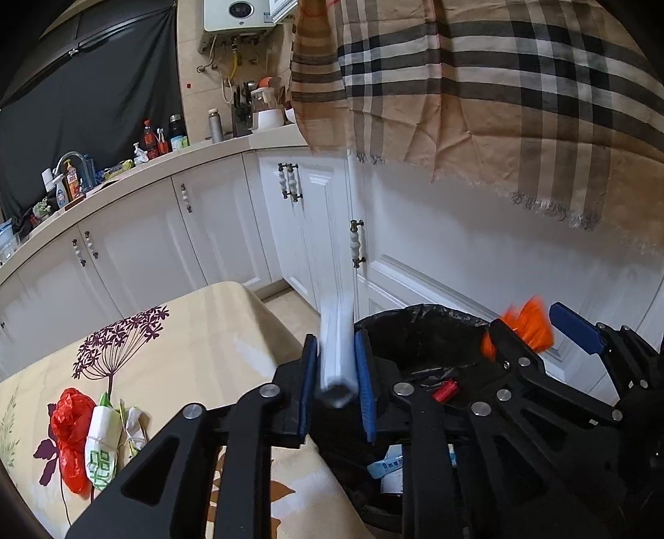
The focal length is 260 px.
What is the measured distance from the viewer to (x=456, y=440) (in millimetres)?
60

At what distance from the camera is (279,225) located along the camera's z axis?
98.2 centimetres

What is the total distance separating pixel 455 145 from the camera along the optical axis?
9.32 inches

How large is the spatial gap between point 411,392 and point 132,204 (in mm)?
1026

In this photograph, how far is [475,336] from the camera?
11.45 inches

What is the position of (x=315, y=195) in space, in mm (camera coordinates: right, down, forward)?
(-54, -225, 661)

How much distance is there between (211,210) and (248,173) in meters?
0.210

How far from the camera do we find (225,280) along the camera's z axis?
1071 millimetres

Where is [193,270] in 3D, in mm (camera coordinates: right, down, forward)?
(-602, -31, 956)

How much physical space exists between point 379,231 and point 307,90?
0.316 metres

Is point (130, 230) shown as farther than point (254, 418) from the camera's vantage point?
Yes

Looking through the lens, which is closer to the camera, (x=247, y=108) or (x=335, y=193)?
(x=335, y=193)

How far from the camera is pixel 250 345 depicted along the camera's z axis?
0.667 feet

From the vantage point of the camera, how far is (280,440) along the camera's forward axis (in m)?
0.065

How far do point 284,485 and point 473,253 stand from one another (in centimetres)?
37.2

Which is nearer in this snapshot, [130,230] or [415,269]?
[415,269]

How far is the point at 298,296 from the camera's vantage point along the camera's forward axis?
1.226 m
